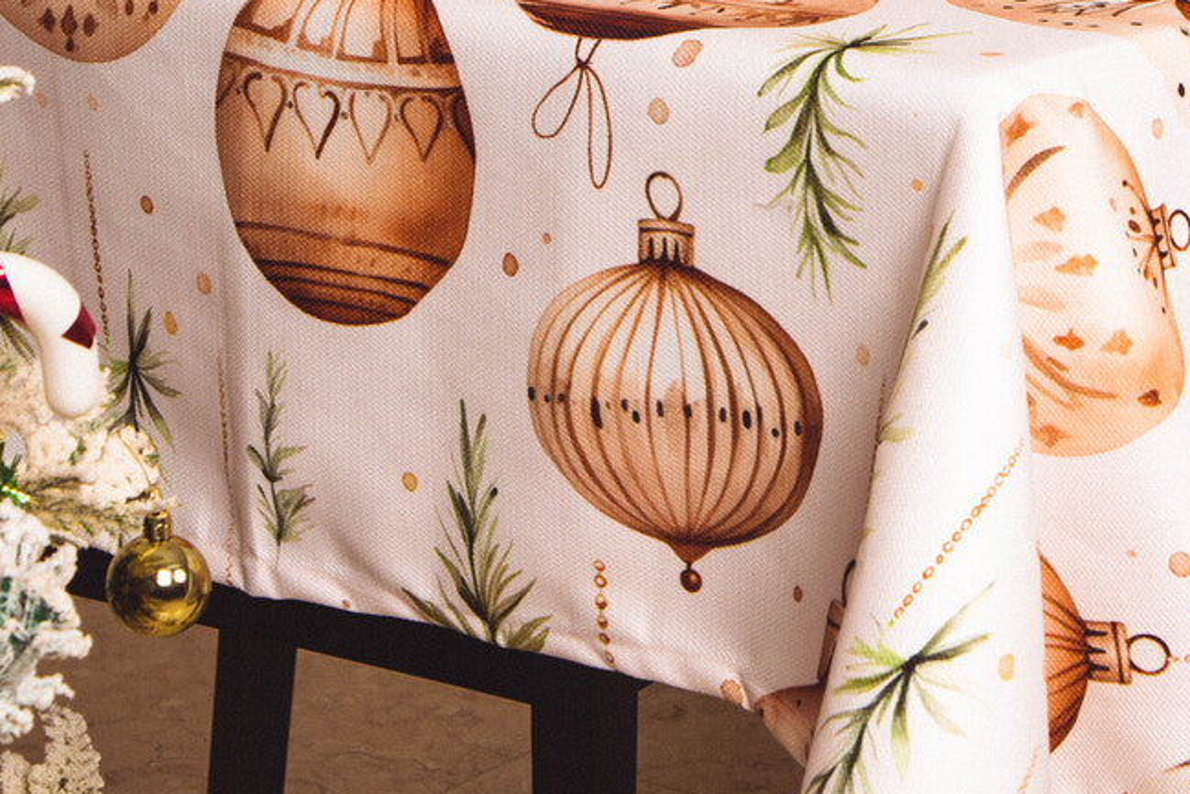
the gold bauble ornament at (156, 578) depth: 40.5 inches.
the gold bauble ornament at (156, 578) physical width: 1.1 inches.
